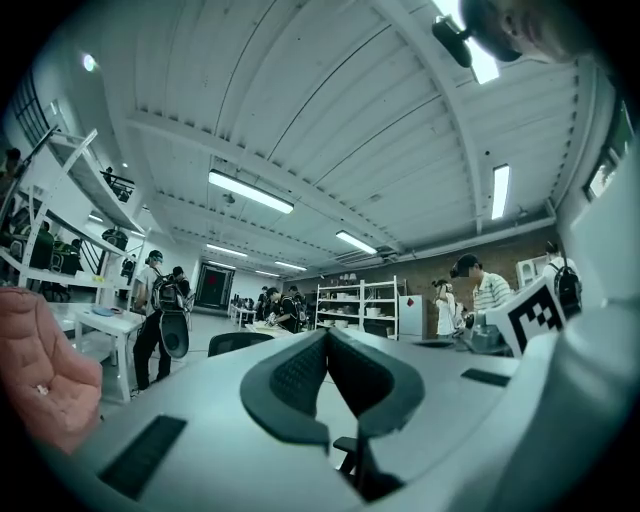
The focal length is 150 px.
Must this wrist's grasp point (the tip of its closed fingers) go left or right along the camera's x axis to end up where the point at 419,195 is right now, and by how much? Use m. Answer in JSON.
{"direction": "right", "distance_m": 1.554}

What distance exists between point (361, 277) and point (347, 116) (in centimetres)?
436.9

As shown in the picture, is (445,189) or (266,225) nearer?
(445,189)

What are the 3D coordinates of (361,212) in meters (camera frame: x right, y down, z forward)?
(0.732, -0.778, 2.719)

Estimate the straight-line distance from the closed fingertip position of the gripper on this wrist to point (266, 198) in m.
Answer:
2.162

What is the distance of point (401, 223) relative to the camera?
2.908 meters

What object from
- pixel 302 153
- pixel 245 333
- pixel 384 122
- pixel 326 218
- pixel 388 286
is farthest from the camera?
pixel 388 286

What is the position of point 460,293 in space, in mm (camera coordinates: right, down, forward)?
(3155, 909, 2670)

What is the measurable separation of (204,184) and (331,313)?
15.191 ft

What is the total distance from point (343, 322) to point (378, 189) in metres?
3.713

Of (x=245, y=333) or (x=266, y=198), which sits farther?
(x=266, y=198)

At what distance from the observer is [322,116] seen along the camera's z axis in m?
1.208

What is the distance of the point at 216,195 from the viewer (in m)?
2.426

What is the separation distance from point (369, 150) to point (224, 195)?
2.051 m

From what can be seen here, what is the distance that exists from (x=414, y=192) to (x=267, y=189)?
2.358 m

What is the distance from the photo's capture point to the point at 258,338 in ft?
1.956

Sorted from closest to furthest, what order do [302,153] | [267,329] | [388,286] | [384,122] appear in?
[384,122] → [302,153] → [267,329] → [388,286]

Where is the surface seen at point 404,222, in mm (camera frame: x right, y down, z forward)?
(1697, -651, 2860)

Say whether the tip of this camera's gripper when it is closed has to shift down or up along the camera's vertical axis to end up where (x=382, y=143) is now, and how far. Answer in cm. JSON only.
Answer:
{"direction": "up", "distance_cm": 130.8}

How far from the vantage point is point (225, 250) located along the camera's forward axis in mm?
4185

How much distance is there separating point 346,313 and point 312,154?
410.2 centimetres

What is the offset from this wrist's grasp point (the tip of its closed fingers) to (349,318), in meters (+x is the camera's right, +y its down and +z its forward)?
(0.836, 1.968, 4.335)

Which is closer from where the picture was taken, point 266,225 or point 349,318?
point 266,225

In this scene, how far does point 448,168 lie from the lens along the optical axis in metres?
1.500

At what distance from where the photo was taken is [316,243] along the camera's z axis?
4276 mm

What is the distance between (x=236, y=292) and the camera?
4.954 metres

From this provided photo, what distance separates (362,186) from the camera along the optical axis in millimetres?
2112
